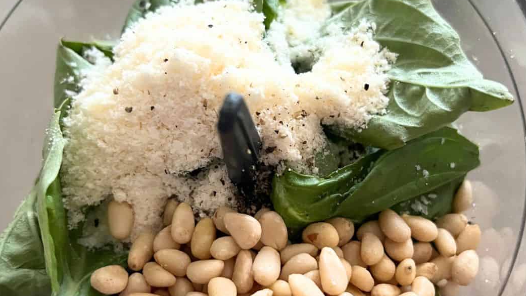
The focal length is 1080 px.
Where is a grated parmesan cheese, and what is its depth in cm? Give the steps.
Position in the image: (189, 93)
Opposite edges: (64, 156), (375, 43)
Apparent size = √((375 - 64)² + (156 - 43)²) = 331 px
True size ≈ 8.4 cm
Depth = focal length · true size / apparent size = 1080 · 8.4 / 331 = 27.4 cm
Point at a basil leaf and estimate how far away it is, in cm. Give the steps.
Position in the image: (375, 180)
Opposite edges: (275, 209), (478, 150)
Apparent size = √((478 - 275)² + (209 - 150)²) = 211 px
True size ≈ 5.4 cm
Depth = focal length · true size / apparent size = 1080 · 5.4 / 211 = 27.6 cm
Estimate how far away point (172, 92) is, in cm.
26.7
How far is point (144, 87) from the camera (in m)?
0.269
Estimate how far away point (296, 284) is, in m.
0.260
